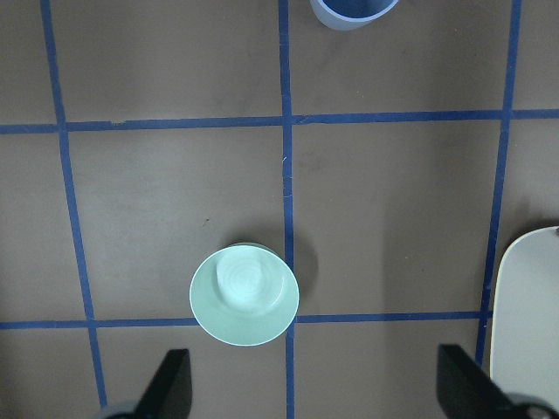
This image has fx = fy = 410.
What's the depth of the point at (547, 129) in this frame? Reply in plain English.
Around 0.44 metres.
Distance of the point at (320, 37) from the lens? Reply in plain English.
Approximately 0.42 metres.
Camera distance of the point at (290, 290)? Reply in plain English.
Estimated at 0.46 metres.
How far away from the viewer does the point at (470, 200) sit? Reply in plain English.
0.46 metres or so.
